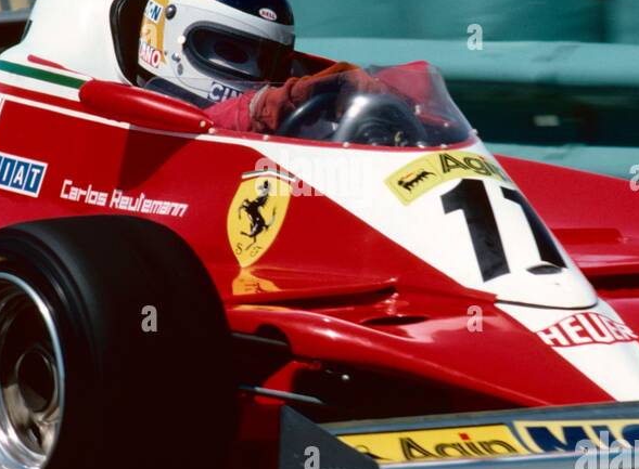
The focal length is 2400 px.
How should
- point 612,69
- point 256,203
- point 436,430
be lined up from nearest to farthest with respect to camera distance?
point 436,430 < point 256,203 < point 612,69

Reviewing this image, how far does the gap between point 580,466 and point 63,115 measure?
2.12 m

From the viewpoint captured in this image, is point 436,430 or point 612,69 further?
point 612,69

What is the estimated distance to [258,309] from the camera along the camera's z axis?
5.44m

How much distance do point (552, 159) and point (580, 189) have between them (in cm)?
132

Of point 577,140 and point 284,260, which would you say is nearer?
point 284,260

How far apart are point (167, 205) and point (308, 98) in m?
0.46

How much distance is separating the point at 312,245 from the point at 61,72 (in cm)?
112

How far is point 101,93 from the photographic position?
618 centimetres

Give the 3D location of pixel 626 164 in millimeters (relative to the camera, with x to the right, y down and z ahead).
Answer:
(1016, -233, 7944)

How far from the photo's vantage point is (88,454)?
16.7 feet

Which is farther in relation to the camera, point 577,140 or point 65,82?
point 577,140

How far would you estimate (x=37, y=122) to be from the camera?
6451 mm

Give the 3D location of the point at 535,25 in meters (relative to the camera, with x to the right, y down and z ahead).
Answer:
(0.74, -0.72, 8.22)

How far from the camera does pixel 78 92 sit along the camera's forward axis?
633 centimetres

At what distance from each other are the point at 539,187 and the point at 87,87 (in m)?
1.37

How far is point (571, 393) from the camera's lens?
5264 mm

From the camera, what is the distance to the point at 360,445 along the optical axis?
16.2ft

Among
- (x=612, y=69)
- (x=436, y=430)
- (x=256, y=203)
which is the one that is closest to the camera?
(x=436, y=430)

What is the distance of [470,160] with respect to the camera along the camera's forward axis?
19.0ft

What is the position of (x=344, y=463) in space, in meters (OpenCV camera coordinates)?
(0.05, 0.47, 4.88)

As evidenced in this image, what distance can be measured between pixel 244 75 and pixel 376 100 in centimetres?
54

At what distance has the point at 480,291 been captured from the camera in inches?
215
